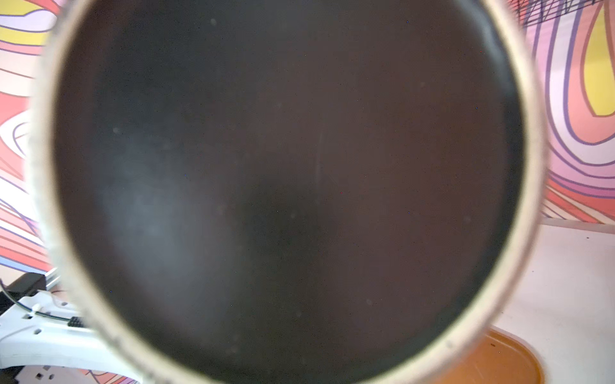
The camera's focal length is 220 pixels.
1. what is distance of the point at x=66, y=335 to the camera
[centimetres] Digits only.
24.4
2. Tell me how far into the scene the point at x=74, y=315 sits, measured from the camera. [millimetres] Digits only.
259
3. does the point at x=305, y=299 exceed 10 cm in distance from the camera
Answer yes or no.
no
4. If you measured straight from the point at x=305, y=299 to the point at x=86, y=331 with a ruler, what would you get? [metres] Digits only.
0.336
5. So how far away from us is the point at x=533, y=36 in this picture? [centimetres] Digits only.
31.7
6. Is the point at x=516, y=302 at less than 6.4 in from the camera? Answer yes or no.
no
